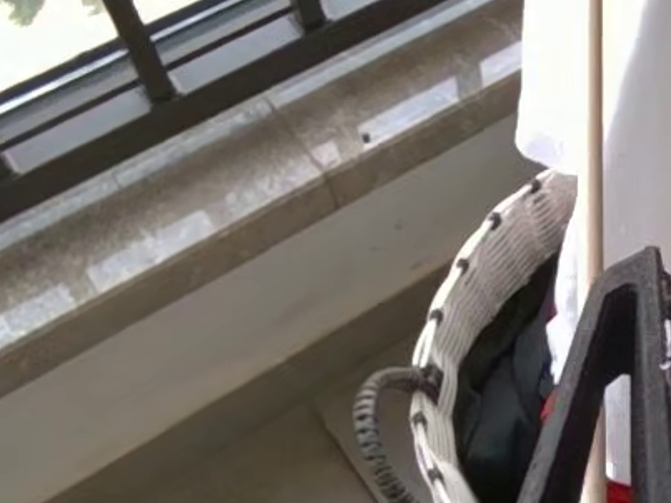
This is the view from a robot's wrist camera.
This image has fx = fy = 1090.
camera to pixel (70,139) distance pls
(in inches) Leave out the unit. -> 35.8
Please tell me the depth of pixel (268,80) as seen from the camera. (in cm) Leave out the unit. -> 93.4
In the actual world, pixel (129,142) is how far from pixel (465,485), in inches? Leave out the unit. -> 15.7
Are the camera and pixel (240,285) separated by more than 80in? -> no
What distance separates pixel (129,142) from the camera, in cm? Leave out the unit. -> 91.5
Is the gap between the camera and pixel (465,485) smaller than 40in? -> yes
